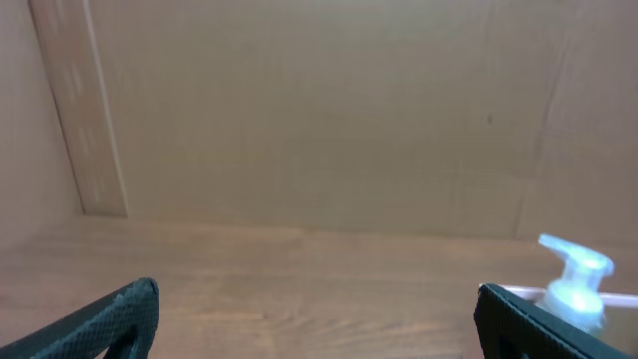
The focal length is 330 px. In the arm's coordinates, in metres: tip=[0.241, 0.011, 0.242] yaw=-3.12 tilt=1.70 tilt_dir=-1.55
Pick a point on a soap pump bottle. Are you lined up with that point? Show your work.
Soap pump bottle: at (572, 300)
Going straight down, the gripper lands: below the image
Gap right in the image ≈ 0.235 m
Gap up in the image ≈ 0.158 m
Image right, in the arm's axes = (cos(yaw), sin(yaw)) = (cos(-3.12), sin(-3.12)) = (-1.000, -0.022)
Image up, in the arm's axes = (-sin(yaw), cos(yaw)) = (0.022, -1.000)
Move = gap right × image right + gap up × image up = 0.235 × (-1.000, -0.022) + 0.158 × (0.022, -1.000) = (-0.232, -0.163) m
Goal = tip + move = (0.241, 0.011) + (-0.232, -0.163) = (0.009, -0.152) m
Length of the move = √((-0.232)² + (-0.163)²) = 0.284 m
Lined up (within 0.02 m)? 0.284 ≥ 0.02, so no
